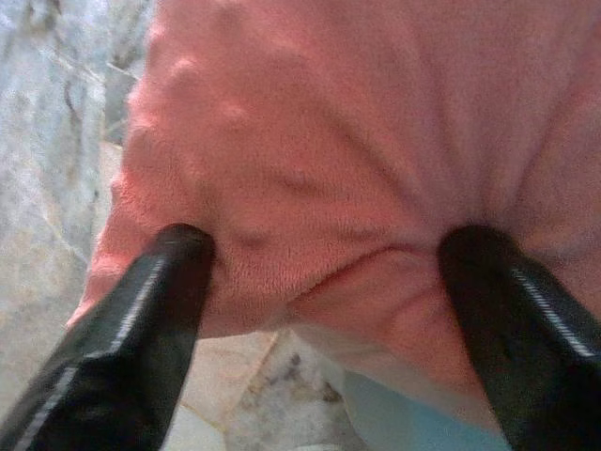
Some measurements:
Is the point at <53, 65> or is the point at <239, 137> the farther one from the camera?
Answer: The point at <53, 65>.
